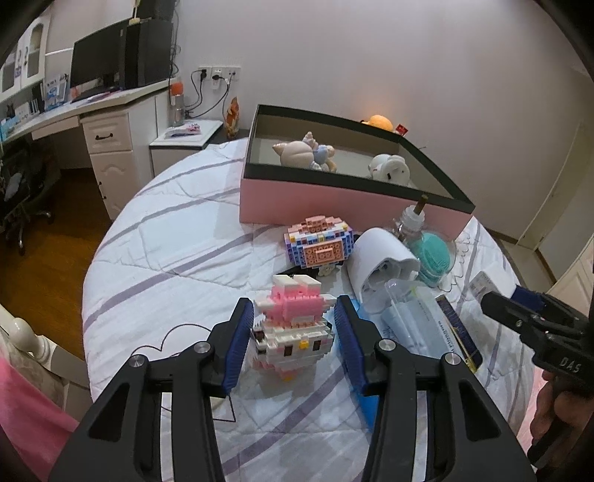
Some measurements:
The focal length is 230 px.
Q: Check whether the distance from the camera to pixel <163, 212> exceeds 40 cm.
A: no
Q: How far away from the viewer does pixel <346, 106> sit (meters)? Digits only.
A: 1.13
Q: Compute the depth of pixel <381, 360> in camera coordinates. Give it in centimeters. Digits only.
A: 7
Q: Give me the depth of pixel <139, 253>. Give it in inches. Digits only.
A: 6
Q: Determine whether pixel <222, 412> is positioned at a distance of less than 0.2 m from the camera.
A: yes
